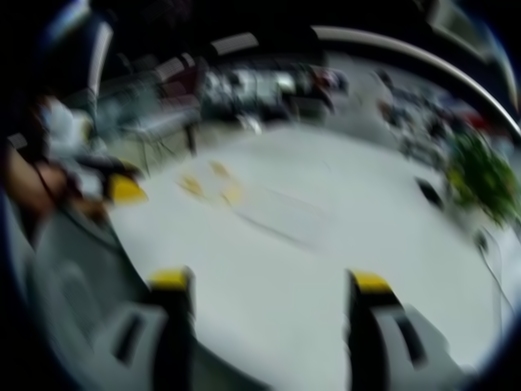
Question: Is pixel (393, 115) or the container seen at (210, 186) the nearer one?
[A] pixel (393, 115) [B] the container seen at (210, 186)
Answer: B

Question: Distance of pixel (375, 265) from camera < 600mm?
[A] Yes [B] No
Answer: A

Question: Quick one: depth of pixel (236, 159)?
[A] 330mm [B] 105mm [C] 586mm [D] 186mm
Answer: C

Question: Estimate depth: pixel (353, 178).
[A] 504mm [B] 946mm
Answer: A

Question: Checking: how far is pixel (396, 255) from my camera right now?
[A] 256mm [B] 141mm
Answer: A

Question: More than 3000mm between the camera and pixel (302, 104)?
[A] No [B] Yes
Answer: A

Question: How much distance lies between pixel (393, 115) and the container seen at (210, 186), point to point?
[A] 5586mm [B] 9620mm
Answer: A

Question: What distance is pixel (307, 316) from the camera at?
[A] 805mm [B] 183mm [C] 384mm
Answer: B

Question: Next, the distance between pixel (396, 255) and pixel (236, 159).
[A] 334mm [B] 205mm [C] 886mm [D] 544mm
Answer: D

